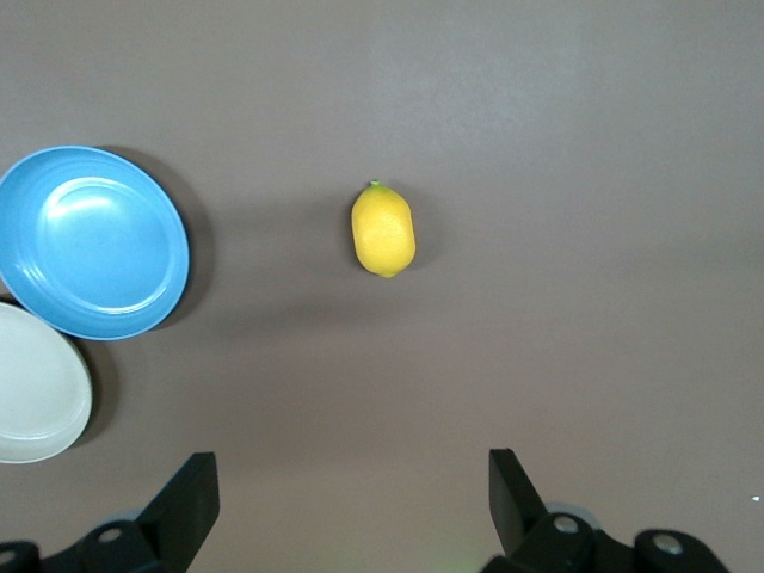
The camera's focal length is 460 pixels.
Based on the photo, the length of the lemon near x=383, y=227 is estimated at 95 mm.
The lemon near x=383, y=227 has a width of 54 mm.
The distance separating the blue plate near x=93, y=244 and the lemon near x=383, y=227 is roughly 309 mm.
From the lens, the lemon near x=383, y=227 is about 420 mm away.
